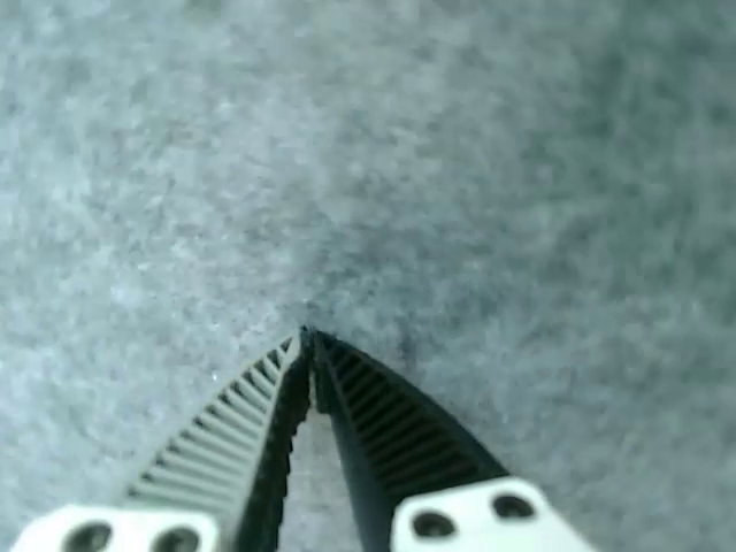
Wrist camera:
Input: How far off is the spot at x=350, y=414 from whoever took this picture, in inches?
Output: The distance from the camera to the spot at x=350, y=414 is 3.9 inches.
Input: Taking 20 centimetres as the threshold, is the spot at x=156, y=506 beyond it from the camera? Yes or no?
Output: no
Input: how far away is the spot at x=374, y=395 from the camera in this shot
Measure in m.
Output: The spot at x=374, y=395 lies at roughly 0.102 metres from the camera.
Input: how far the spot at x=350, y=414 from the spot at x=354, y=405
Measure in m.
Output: As the crow flies, the spot at x=350, y=414 to the spot at x=354, y=405 is 0.003 metres.
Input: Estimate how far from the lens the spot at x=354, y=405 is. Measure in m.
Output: The spot at x=354, y=405 has a depth from the camera of 0.101 metres.
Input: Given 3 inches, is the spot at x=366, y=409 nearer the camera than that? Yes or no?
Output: no
